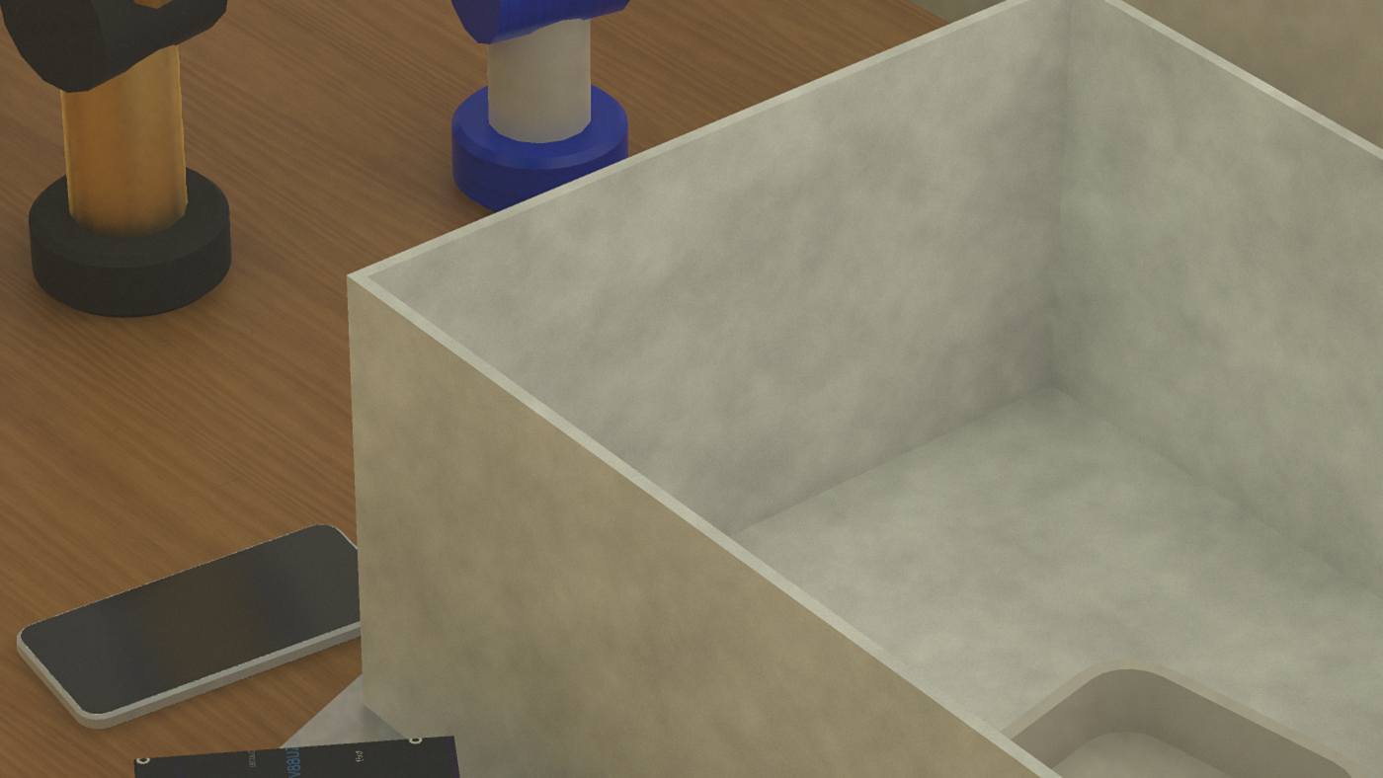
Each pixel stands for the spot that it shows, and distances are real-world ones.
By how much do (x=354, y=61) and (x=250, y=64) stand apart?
5.4 cm

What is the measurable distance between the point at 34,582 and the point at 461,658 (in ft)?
0.837

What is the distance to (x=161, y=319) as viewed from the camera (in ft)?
8.138

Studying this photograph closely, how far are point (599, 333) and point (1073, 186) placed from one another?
27.0 cm

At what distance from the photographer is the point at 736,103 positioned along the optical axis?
2.649 m

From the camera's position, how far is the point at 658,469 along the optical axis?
7.466 feet

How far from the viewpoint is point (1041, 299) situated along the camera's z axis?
7.862 ft

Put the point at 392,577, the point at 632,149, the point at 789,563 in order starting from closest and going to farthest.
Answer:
1. the point at 392,577
2. the point at 789,563
3. the point at 632,149

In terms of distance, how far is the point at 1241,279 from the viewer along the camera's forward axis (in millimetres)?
2288

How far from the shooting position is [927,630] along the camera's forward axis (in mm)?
2270

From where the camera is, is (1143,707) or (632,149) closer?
(1143,707)

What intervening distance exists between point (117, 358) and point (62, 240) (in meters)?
0.067

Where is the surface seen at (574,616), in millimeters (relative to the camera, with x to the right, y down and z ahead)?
(-47, 91, 2058)

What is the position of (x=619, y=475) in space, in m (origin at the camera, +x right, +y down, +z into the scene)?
(-0.028, 0.033, 1.991)

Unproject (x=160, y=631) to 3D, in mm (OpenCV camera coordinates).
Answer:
(-232, 106, 2260)

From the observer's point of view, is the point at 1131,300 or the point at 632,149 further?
the point at 632,149

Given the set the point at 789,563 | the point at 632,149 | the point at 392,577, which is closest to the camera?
the point at 392,577

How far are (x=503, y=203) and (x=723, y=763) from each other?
60.3 cm

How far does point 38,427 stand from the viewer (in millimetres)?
2404

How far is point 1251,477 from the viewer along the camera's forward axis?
2.334 metres

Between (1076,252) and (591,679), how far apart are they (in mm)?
420

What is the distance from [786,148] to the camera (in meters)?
2.235
